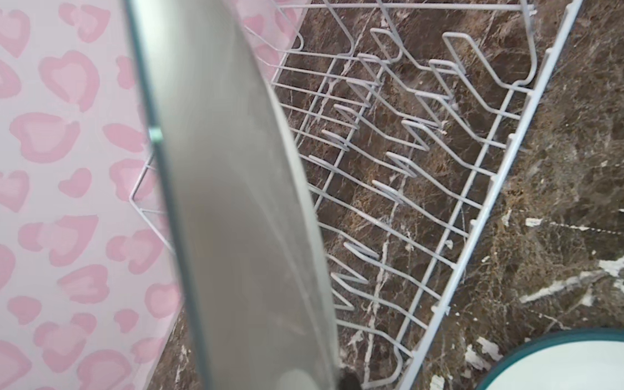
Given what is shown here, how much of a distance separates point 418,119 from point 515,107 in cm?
9.1

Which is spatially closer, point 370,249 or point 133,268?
point 370,249

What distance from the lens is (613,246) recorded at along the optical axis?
25.2 cm

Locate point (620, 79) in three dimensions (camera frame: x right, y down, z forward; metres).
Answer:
(0.238, -0.083, 0.277)

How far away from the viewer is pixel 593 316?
0.249 metres

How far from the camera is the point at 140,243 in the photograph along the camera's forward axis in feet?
1.796

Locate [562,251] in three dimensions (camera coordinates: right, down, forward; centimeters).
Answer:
(18.5, 3.8, 27.1)

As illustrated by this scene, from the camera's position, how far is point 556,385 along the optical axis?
235mm

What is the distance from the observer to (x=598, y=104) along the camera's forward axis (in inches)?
11.10

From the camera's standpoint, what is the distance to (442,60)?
1.241 ft

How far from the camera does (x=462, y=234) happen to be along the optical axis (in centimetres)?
30.2

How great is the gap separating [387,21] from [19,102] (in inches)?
17.02

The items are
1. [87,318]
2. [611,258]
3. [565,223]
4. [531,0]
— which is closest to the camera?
[611,258]

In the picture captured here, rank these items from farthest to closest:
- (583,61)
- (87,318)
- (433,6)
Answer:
(87,318), (433,6), (583,61)

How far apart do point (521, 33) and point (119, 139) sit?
1.582 ft

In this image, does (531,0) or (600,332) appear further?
(531,0)

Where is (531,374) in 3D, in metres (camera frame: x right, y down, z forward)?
(0.142, 0.108, 0.241)

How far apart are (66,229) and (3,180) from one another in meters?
0.086

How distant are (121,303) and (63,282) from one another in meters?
0.082

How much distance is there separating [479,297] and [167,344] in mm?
454

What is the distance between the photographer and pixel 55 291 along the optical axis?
0.494m

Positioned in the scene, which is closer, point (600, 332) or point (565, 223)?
point (600, 332)

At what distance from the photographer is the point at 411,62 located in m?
0.416
